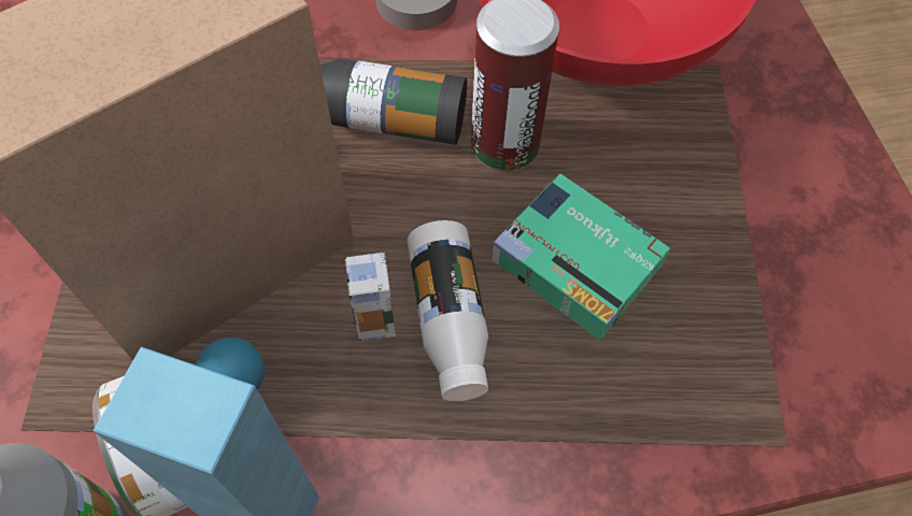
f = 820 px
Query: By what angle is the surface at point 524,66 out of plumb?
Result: 0°.
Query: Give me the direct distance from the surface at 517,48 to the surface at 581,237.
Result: 138 millimetres.
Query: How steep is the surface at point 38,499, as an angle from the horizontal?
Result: 55°.
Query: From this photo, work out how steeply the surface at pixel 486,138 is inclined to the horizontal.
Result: 90°.
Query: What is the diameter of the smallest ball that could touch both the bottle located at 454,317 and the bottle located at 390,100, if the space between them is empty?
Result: 80 millimetres.
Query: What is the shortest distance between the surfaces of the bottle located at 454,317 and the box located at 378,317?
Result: 17 millimetres.
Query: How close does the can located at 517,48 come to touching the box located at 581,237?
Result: 31 millimetres.
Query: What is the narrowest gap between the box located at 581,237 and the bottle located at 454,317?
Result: 16 millimetres.
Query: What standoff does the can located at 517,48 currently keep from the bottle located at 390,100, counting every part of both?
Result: 10 millimetres.
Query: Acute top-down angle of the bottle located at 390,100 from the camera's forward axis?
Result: 81°.
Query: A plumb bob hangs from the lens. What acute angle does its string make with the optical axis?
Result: 29°.
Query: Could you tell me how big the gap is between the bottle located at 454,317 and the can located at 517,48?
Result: 70 millimetres.
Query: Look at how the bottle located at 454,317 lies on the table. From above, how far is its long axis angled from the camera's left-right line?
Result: 81°.
